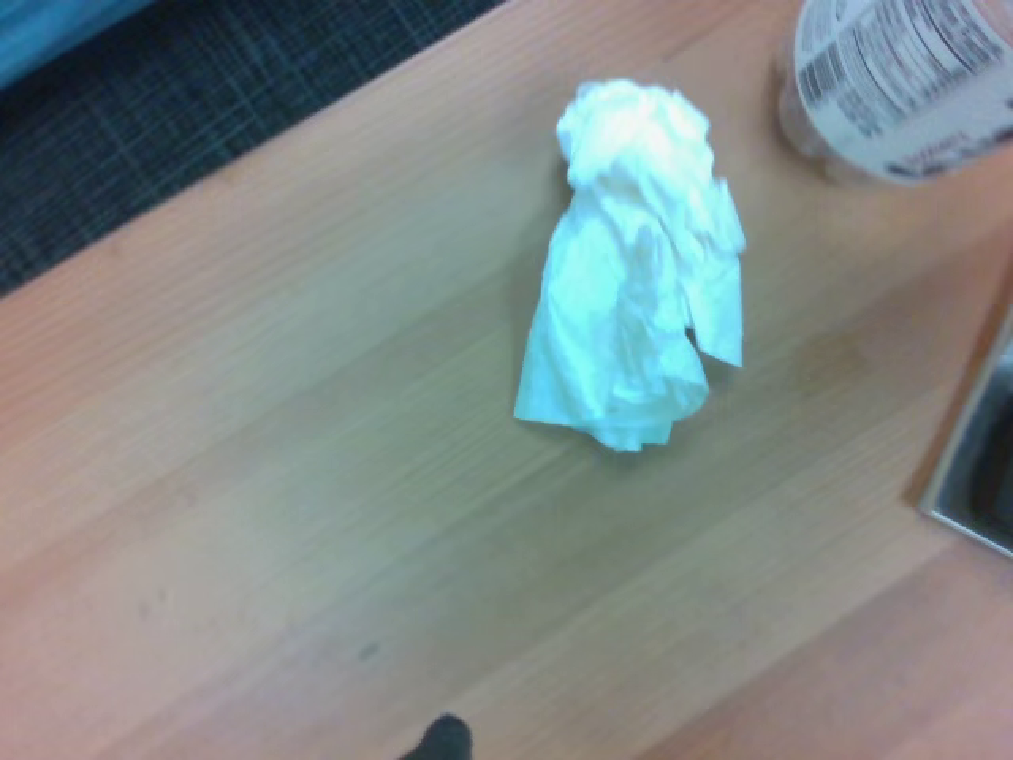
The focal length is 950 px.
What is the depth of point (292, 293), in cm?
30.6
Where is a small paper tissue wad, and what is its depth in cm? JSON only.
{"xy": [649, 241], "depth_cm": 28.0}
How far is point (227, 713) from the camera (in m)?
0.294
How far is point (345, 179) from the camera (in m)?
0.310
